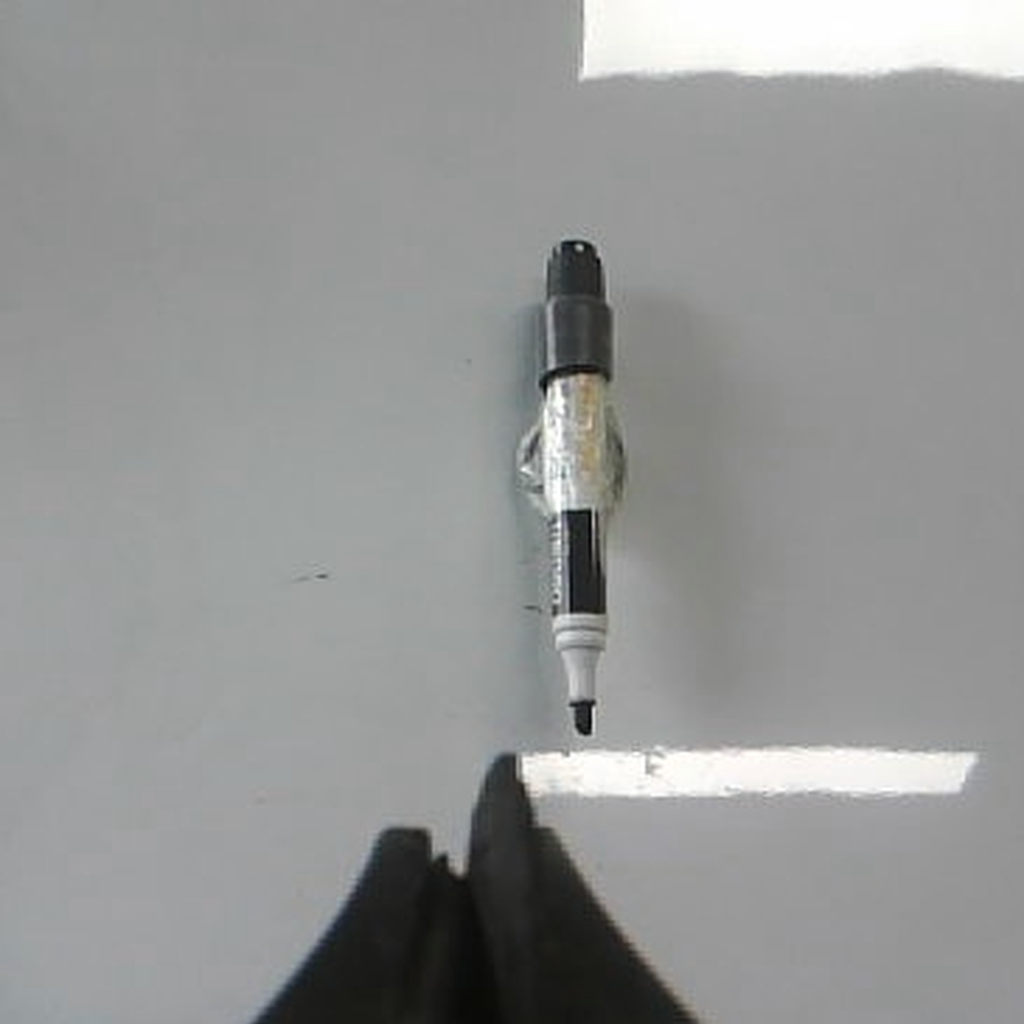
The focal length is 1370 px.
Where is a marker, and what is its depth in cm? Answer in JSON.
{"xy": [573, 464], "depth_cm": 35.9}
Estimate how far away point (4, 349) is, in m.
0.391
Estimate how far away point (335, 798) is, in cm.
36.6
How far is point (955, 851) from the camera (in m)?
0.366
